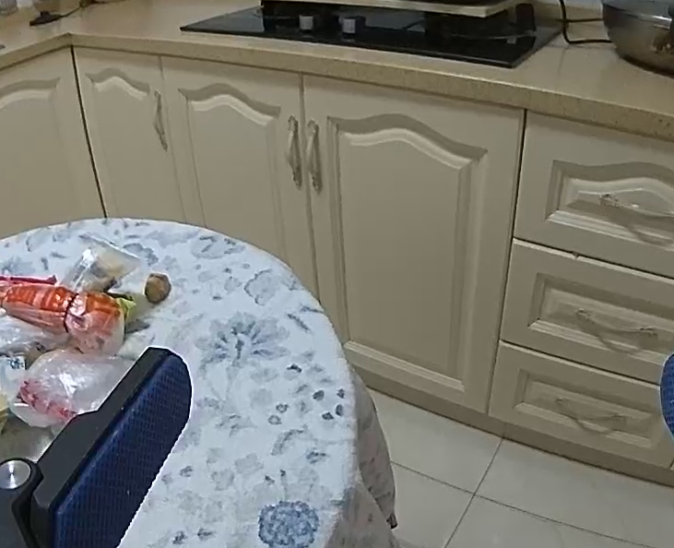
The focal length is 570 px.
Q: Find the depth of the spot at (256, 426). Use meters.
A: The depth of the spot at (256, 426) is 0.391 meters.
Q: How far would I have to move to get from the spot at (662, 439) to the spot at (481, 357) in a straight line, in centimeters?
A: A string stretched from the spot at (662, 439) to the spot at (481, 357) would measure 39.0 centimeters.
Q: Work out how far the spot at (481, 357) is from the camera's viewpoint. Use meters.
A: The spot at (481, 357) has a depth from the camera of 1.048 meters.
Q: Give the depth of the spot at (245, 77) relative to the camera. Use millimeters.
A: The estimated depth of the spot at (245, 77) from the camera is 1012 millimeters.
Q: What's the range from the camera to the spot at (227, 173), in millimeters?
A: Measured from the camera, the spot at (227, 173) is 1182 millimeters away.
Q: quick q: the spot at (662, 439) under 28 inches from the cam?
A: no
